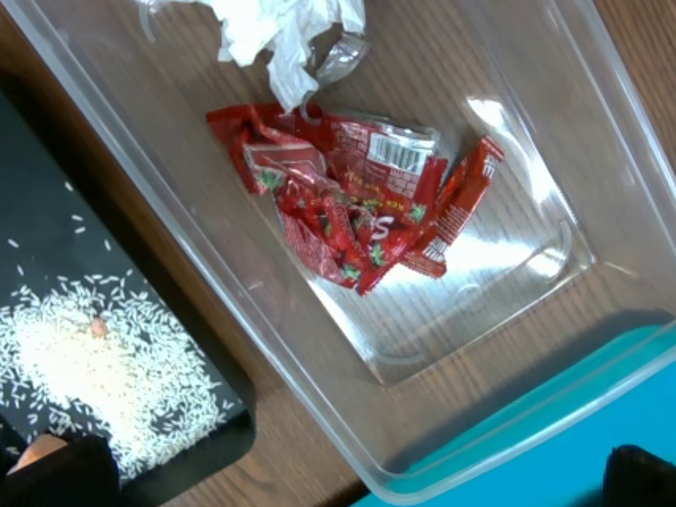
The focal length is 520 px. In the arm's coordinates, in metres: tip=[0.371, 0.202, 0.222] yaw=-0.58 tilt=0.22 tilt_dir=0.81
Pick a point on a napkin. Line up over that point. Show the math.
Napkin: pixel (281, 27)
Where the gripper would land: (344, 256)
Gap right in the image ≈ -0.029 m
Gap up in the image ≈ 0.112 m
Image right, in the arm's axes = (cos(yaw), sin(yaw)) = (cos(-0.58), sin(-0.58)) = (0.836, -0.548)
Image up, in the arm's axes = (-sin(yaw), cos(yaw)) = (0.548, 0.836)
Move = gap right × image right + gap up × image up = -0.029 × (0.836, -0.548) + 0.112 × (0.548, 0.836) = (0.037, 0.110) m
New position = tip + move = (0.371, 0.202) + (0.037, 0.110) = (0.408, 0.312) m
Length of the move = √(0.037² + 0.110²) = 0.116 m
Lined up to begin with (within 0.02 m)? 0.116 ≥ 0.02, so no
